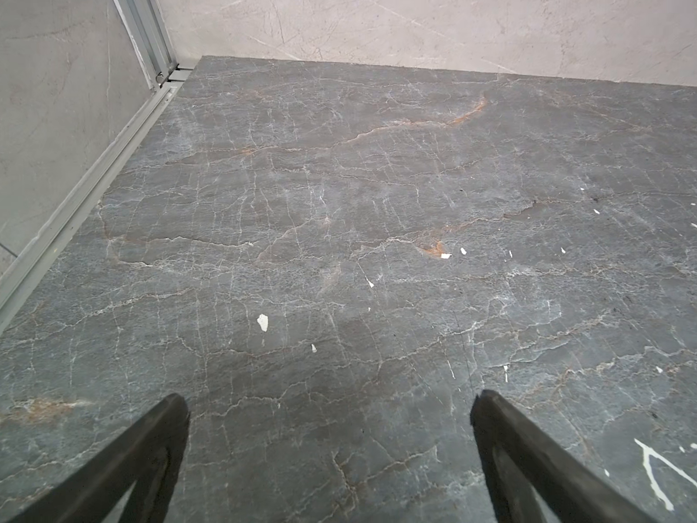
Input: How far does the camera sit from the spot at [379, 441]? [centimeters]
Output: 14.8 cm.
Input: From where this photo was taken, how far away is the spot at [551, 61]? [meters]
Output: 0.376 m.
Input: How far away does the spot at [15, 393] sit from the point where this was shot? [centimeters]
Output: 14.4 cm.
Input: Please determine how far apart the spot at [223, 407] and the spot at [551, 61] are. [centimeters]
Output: 49.7 cm.
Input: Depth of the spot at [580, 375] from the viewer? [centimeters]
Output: 17.3 cm.
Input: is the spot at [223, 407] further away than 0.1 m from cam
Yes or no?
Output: Yes.
